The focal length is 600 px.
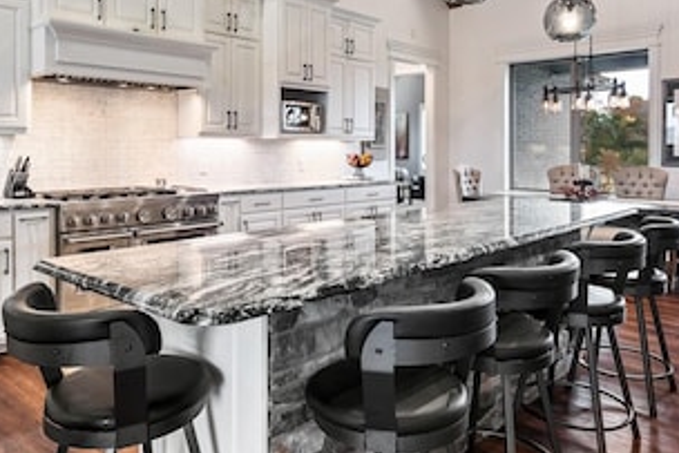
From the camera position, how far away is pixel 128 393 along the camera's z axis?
1.41 metres

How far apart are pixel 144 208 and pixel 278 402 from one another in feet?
8.83

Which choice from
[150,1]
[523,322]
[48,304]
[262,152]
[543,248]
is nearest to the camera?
[48,304]

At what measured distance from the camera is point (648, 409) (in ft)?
9.51

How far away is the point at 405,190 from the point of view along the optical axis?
8.78 m

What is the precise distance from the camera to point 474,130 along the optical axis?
7.89 metres

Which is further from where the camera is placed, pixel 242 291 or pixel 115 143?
pixel 115 143

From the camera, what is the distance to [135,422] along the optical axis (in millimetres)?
1437

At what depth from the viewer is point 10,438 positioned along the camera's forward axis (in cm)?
268

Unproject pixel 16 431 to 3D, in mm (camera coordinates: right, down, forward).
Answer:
(-1387, 862, 2735)

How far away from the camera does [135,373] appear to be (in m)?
1.41

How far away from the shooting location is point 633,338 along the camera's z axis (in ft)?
12.9

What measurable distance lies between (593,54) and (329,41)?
127 inches

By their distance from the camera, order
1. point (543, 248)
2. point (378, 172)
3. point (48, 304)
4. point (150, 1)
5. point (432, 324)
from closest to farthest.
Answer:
1. point (432, 324)
2. point (48, 304)
3. point (543, 248)
4. point (150, 1)
5. point (378, 172)

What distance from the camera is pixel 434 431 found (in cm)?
145

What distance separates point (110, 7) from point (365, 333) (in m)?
3.43

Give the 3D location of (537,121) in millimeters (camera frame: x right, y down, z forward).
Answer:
(2482, -1344, 7465)

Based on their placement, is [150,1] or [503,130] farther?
[503,130]

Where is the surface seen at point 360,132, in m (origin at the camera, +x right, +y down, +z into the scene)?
(0.22, -1.01, 6.25)

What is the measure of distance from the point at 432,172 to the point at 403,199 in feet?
2.55

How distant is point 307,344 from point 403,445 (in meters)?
0.47

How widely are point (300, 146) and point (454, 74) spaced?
301 cm

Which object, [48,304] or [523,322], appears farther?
[523,322]
